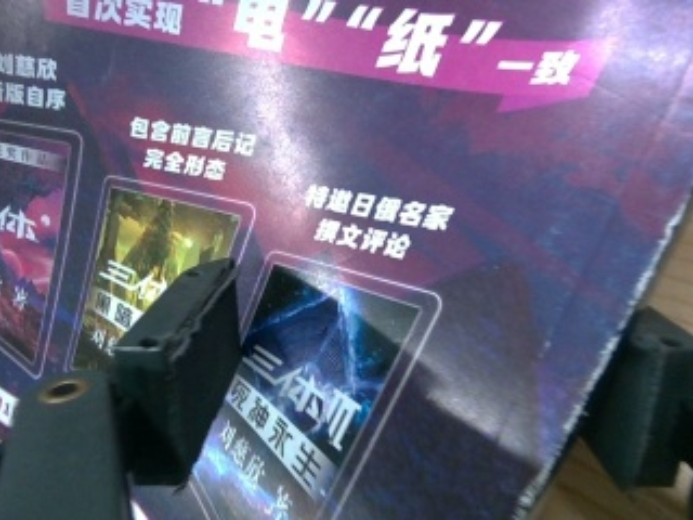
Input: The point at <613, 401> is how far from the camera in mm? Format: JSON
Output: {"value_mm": 71}
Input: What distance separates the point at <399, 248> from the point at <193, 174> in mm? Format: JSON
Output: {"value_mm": 54}
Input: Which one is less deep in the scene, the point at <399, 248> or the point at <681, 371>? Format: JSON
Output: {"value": "point at <681, 371>"}
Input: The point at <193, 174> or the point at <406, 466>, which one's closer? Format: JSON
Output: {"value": "point at <406, 466>"}
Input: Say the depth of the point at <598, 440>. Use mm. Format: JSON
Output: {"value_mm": 75}
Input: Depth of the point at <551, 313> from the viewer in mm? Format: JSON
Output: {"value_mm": 80}
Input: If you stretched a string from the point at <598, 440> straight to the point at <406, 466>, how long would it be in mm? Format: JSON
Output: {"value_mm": 33}
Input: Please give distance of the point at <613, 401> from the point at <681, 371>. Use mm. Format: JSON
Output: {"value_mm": 11}
